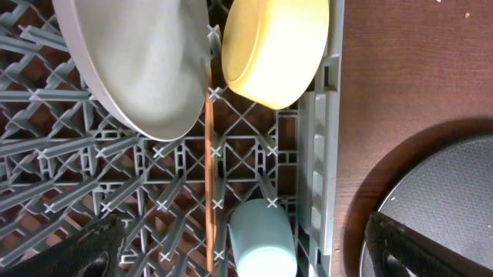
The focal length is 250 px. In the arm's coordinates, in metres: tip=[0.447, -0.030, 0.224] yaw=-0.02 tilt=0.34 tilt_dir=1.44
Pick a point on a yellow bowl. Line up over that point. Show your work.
Yellow bowl: pixel (274, 50)
Spot straight below the gripper: (239, 144)
Error right in the image ≈ 0.024 m
Error up in the image ≈ 0.089 m
Image right, in the arm's axes = (cos(yaw), sin(yaw)) = (cos(-0.02), sin(-0.02)) = (1.000, -0.020)
Image up, in the arm's axes = (-sin(yaw), cos(yaw)) = (0.020, 1.000)
Move = error right × image right + error up × image up = 0.024 × (1.000, -0.020) + 0.089 × (0.020, 1.000) = (0.026, 0.089) m
Goal = tip + move = (0.447, -0.030) + (0.026, 0.089) = (0.473, 0.059) m
Length of the move = √(0.026² + 0.089²) = 0.093 m
Already lined up (within 0.02 m)? 0.093 ≥ 0.02, so no
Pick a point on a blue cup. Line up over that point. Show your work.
Blue cup: pixel (262, 238)
Spot straight below the gripper: (239, 144)
Error right in the image ≈ 0.022 m
Error up in the image ≈ -0.078 m
Image right, in the arm's axes = (cos(yaw), sin(yaw)) = (cos(-0.02), sin(-0.02)) = (1.000, -0.020)
Image up, in the arm's axes = (-sin(yaw), cos(yaw)) = (0.020, 1.000)
Move = error right × image right + error up × image up = 0.022 × (1.000, -0.020) + (-0.078) × (0.020, 1.000) = (0.020, -0.078) m
Goal = tip + move = (0.447, -0.030) + (0.020, -0.078) = (0.467, -0.108) m
Length of the move = √(0.020² + (-0.078)²) = 0.081 m
Already lined up (within 0.02 m)? 0.081 ≥ 0.02, so no
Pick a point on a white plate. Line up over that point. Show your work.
White plate: pixel (146, 69)
Spot straight below the gripper: (239, 144)
Error right in the image ≈ -0.074 m
Error up in the image ≈ 0.076 m
Image right, in the arm's axes = (cos(yaw), sin(yaw)) = (cos(-0.02), sin(-0.02)) = (1.000, -0.020)
Image up, in the arm's axes = (-sin(yaw), cos(yaw)) = (0.020, 1.000)
Move = error right × image right + error up × image up = -0.074 × (1.000, -0.020) + 0.076 × (0.020, 1.000) = (-0.072, 0.077) m
Goal = tip + move = (0.447, -0.030) + (-0.072, 0.077) = (0.375, 0.047) m
Length of the move = √((-0.072)² + 0.077²) = 0.105 m
Already lined up (within 0.02 m)? 0.105 ≥ 0.02, so no
